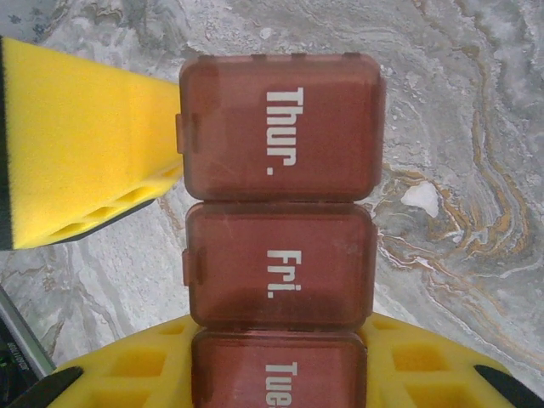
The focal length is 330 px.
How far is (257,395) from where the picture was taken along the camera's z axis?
0.07 m

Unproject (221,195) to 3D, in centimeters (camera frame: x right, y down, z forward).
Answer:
(-1.1, -0.2, 6.9)

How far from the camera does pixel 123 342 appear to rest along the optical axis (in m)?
0.07

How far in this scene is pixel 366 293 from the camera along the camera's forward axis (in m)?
0.07

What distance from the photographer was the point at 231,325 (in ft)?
0.24

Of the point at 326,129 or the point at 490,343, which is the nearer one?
the point at 326,129

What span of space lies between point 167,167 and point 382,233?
0.15 meters

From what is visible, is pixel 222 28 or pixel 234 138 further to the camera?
pixel 222 28

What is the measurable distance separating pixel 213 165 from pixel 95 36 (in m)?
0.42

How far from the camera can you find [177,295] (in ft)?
0.88

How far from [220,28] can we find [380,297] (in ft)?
0.84

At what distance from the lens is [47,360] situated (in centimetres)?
33.1

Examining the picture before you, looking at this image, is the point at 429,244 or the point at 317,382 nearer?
the point at 317,382

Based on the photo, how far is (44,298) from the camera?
350mm

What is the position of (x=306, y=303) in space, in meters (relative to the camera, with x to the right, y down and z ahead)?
(0.007, 0.021, 0.070)

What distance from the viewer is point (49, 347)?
0.33 meters
